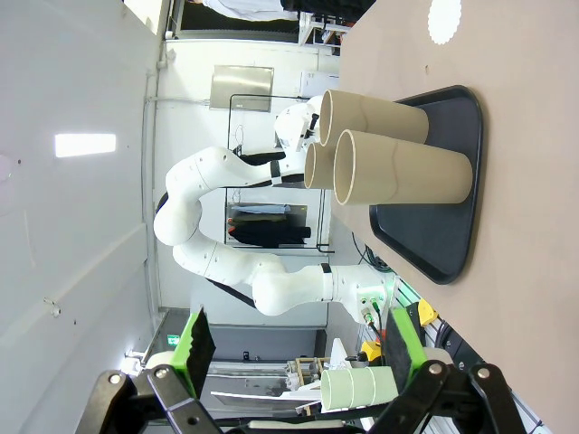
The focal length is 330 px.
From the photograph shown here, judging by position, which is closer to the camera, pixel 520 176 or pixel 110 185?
pixel 520 176

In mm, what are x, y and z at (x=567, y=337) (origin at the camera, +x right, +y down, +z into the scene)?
(232, 96, 196)

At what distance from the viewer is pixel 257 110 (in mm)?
4211

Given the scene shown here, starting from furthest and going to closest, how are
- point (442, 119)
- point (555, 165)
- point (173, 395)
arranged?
point (442, 119) > point (555, 165) > point (173, 395)

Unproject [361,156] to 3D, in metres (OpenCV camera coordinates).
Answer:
(0.068, -0.069, 0.324)

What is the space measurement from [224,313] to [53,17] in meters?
4.180

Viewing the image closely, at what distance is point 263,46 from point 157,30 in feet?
5.198

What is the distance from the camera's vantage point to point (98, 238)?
282.7 cm

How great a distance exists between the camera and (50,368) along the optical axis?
1.772 metres

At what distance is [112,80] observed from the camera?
2825 mm

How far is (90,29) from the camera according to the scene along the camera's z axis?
2.161 meters

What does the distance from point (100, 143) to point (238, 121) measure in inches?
76.33

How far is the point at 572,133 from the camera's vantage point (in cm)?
20.1

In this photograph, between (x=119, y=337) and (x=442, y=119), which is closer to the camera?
(x=442, y=119)

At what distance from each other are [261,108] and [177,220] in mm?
3722

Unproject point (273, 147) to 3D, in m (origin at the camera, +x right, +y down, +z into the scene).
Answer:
(-0.275, -1.028, 4.282)

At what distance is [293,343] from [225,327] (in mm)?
1046

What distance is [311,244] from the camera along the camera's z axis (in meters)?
4.496

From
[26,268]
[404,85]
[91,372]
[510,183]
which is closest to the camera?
[510,183]

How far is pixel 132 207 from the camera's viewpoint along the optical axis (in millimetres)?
3719

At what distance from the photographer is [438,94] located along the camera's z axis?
1.319ft

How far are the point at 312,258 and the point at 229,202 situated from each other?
4.500 ft

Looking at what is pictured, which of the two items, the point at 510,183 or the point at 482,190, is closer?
the point at 510,183
